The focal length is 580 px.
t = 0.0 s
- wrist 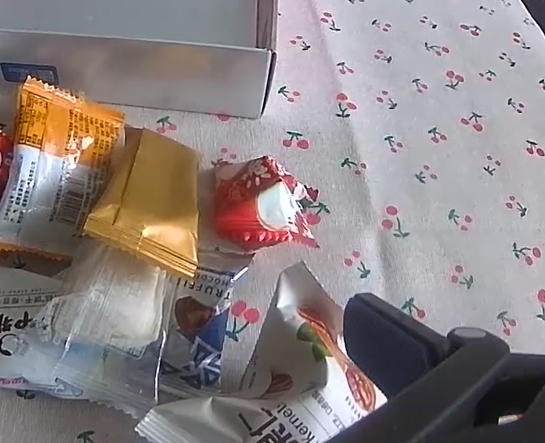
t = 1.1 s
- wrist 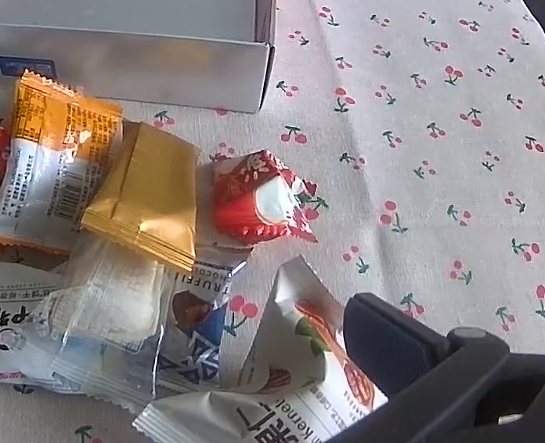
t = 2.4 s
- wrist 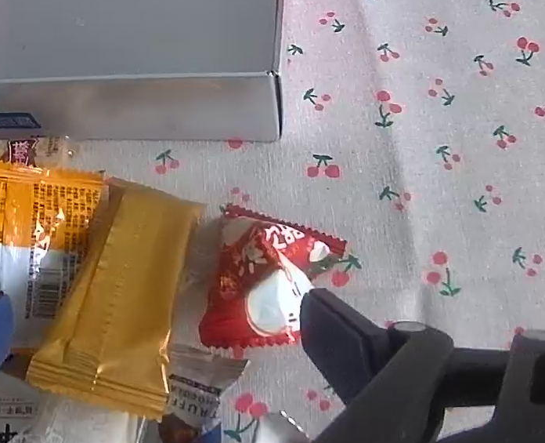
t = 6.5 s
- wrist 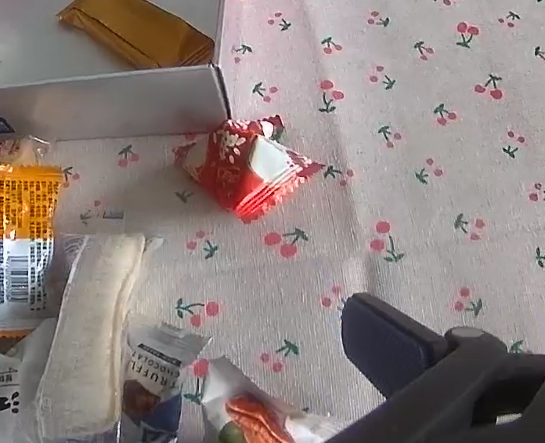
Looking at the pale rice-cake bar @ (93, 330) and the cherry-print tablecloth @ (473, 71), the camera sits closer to the pale rice-cake bar.
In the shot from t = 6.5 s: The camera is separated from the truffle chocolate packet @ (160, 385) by 20.1 centimeters.
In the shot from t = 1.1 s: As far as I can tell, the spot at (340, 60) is 34.4 centimeters from the camera.
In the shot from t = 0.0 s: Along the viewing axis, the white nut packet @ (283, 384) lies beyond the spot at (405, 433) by 12.8 centimeters.
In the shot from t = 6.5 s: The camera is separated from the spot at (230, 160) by 22.8 centimeters.
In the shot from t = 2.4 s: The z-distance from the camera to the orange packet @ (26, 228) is 20.1 centimeters.
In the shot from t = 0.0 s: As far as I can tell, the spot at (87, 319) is 18.9 centimeters from the camera.
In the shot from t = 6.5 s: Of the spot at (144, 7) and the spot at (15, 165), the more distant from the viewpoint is the spot at (144, 7).
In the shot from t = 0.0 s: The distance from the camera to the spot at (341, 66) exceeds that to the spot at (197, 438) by 16.6 centimeters.
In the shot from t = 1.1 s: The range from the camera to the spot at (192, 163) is 24.6 centimeters.
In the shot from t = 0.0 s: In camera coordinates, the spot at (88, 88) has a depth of 28.9 centimeters.
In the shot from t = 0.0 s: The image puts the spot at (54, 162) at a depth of 22.9 centimeters.
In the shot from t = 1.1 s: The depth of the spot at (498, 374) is 8.5 centimeters.
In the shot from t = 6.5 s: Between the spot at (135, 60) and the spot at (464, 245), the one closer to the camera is the spot at (464, 245).
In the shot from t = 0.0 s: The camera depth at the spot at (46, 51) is 26.8 centimeters.
